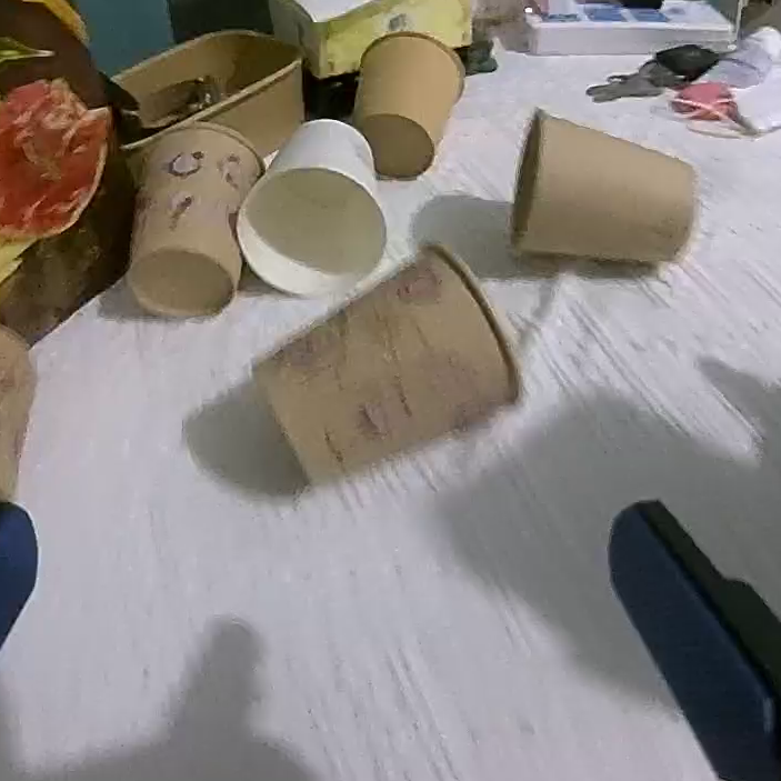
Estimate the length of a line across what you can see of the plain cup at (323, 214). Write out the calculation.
Physical size ≈ 6.8 cm
Endpoints: (266, 173), (381, 256)
Apparent size = √((381 − 266)² + (256 − 173)²) = 142 px
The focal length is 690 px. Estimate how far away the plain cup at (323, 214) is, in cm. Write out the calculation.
Depth = focal length × physical size / apparent size = 690 × 6.8 / 142 = 33.0 cm
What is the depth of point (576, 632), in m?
0.203
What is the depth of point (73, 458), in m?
0.290
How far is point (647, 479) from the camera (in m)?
0.241
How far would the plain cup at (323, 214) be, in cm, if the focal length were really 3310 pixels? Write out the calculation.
Depth = focal length × physical size / apparent size = 3310 × 6.8 / 142 = 158.5 cm
